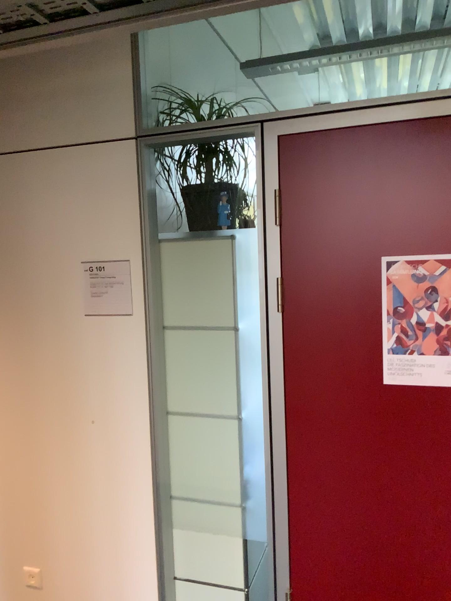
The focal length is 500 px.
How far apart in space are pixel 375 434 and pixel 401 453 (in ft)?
0.32

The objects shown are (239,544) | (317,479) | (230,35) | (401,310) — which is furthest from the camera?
(230,35)

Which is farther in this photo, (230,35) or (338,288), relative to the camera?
(230,35)

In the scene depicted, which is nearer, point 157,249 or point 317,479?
point 317,479

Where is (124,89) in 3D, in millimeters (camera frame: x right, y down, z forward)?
(-371, -759, 1849)

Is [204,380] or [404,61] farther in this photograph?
[404,61]

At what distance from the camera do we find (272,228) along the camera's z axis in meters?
1.72

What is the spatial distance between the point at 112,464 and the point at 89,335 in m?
0.53

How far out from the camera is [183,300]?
1.98 m

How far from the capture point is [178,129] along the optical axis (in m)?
1.88

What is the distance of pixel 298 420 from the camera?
1753 millimetres

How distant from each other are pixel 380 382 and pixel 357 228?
52 centimetres

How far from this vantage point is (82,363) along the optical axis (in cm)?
201

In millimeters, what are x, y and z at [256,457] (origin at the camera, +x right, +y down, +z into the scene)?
(115, 600, 1826)

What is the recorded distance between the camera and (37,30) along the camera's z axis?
136cm

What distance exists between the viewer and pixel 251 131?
1.77 metres

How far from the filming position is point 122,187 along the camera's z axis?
188 cm

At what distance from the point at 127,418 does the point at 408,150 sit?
140 centimetres

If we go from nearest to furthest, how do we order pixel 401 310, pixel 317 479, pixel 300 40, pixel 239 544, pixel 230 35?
pixel 401 310 < pixel 317 479 < pixel 239 544 < pixel 230 35 < pixel 300 40

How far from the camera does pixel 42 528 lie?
213 cm

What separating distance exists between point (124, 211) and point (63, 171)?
316 millimetres

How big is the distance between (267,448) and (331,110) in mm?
1179

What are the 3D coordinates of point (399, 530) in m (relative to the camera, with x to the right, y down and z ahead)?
(0.59, 0.79, 1.67)
